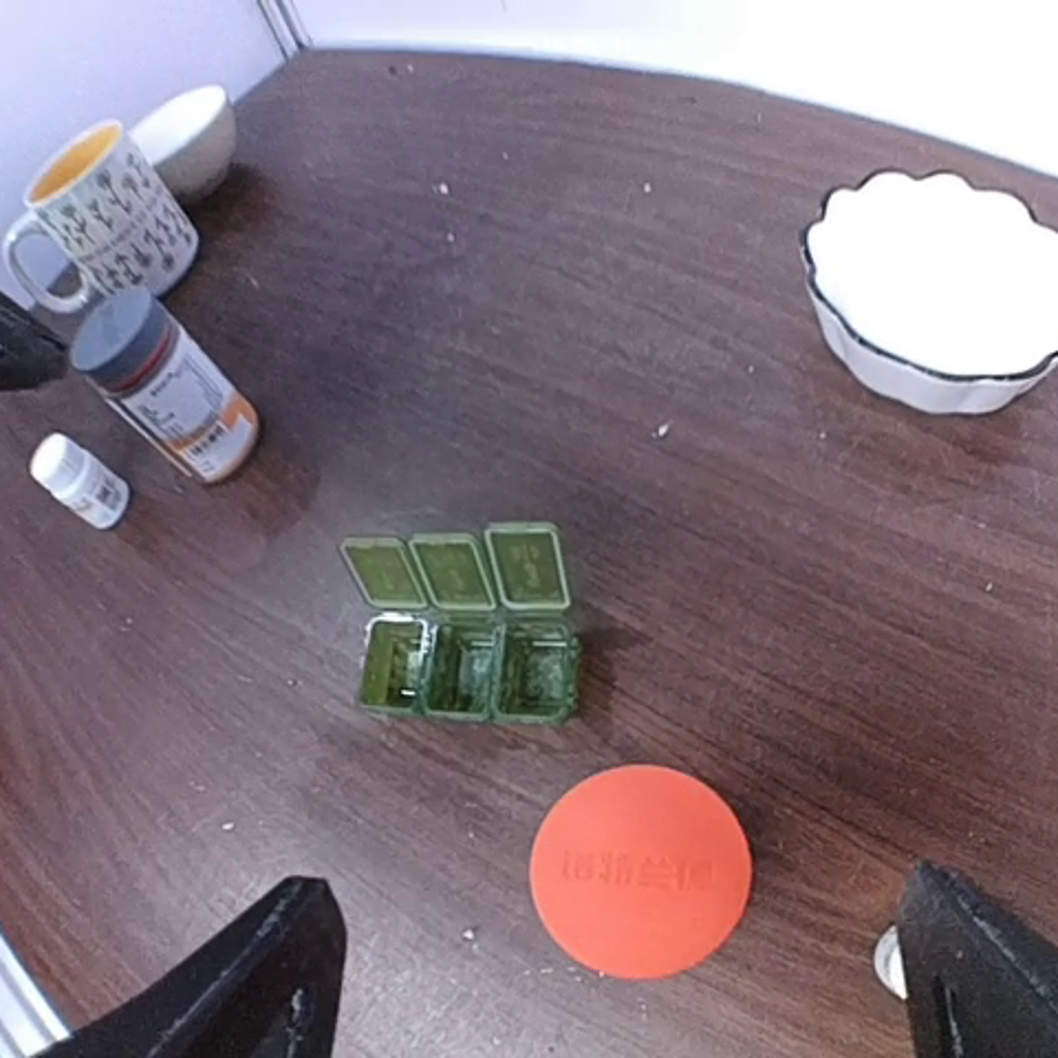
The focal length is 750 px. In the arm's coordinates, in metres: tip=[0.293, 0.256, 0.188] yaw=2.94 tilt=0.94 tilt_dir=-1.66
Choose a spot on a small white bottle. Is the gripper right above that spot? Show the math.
Small white bottle: pixel (65, 468)
Spot straight below the gripper: (668, 917)
Error right in the picture ≈ -0.319 m
Error up in the picture ≈ 0.194 m
Picture right, in the arm's axes = (cos(yaw), sin(yaw)) = (cos(2.94), sin(2.94)) = (-0.980, 0.200)
Picture up, in the arm's axes = (-sin(yaw), cos(yaw)) = (-0.200, -0.980)
Move = error right × picture right + error up × picture up = -0.319 × (-0.980, 0.200) + 0.194 × (-0.200, -0.980) = (0.274, -0.254) m
New position = tip + move = (0.293, 0.256) + (0.274, -0.254) = (0.567, 0.002) m
Length of the move = √(0.274² + (-0.254)²) = 0.374 m
Lined up (within 0.02 m)? 0.374 ≥ 0.02, so no
